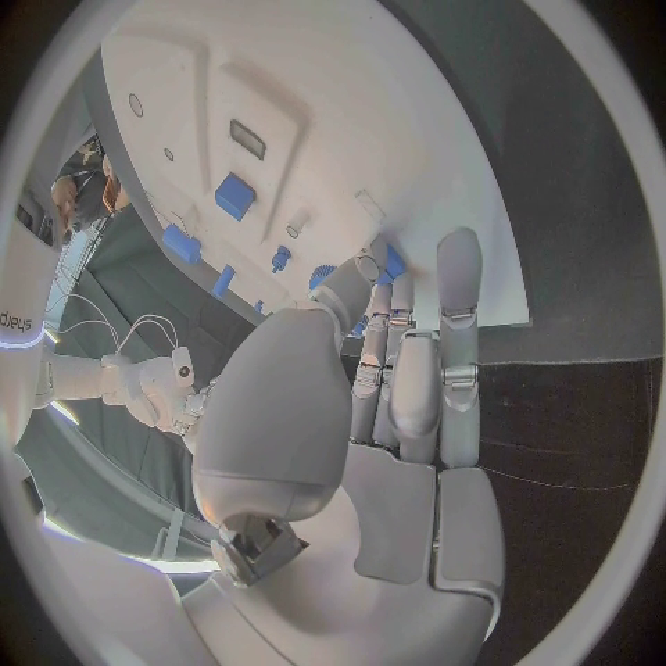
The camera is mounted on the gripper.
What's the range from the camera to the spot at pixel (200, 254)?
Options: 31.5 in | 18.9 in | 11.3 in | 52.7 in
11.3 in

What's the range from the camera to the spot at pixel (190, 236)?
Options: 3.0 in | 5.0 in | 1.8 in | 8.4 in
8.4 in

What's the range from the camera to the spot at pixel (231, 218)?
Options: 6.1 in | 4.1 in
6.1 in

